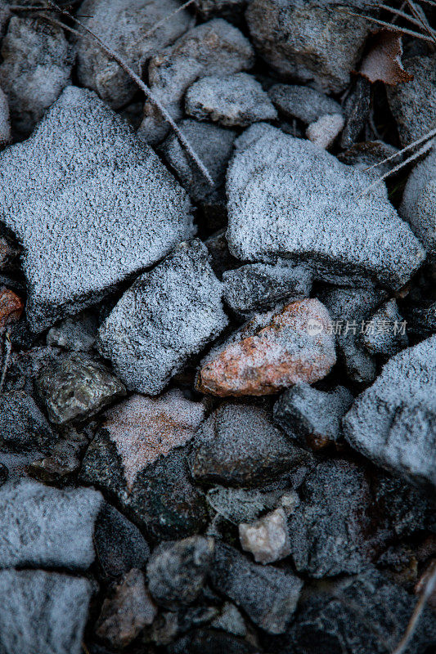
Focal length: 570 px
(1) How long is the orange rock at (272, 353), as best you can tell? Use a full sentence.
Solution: The longest side of the orange rock at (272, 353) is approximately 3.1 inches.
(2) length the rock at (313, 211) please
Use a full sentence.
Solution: The object referred to as the rock at (313, 211) is roughly 4.7 inches long.
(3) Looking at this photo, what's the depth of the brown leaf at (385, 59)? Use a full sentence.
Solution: In this image, the depth of the brown leaf at (385, 59) is roughly 13.1 inches.
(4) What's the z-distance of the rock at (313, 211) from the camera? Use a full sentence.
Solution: The distance from the camera to the rock at (313, 211) is 12.5 inches.
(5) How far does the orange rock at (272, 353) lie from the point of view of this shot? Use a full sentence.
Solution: In camera coordinates, the orange rock at (272, 353) has a depth of 12.0 inches.
